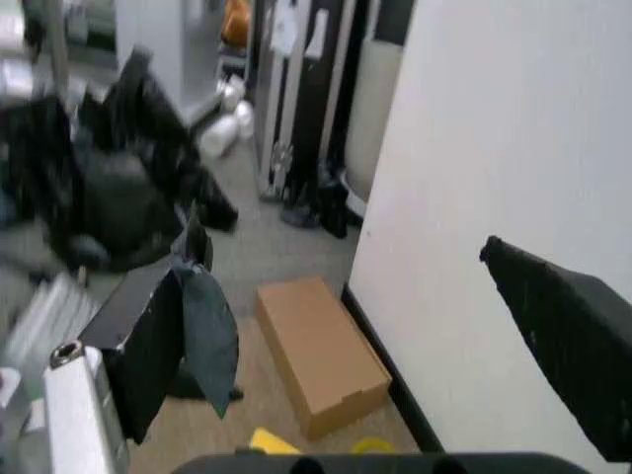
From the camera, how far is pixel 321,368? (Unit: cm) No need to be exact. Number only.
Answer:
65
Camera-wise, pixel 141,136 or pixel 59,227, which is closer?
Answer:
pixel 59,227
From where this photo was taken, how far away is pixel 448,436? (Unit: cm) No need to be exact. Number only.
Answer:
57
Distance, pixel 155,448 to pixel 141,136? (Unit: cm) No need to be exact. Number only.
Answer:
67
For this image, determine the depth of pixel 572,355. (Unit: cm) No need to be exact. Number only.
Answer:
8
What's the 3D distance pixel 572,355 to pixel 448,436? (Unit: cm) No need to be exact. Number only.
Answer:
58
